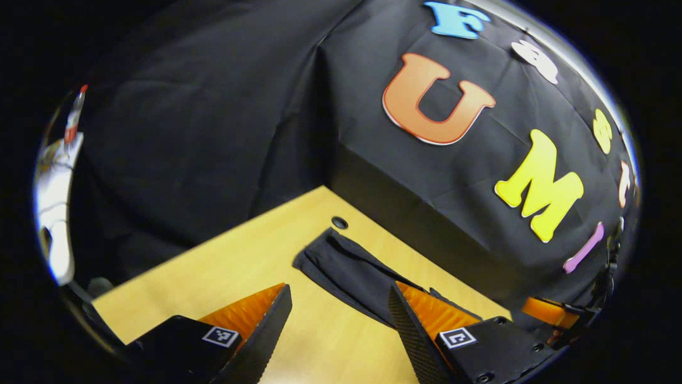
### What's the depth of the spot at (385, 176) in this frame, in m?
0.601 m

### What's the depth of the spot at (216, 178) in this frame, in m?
0.560 m

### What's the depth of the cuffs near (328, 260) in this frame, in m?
0.397 m

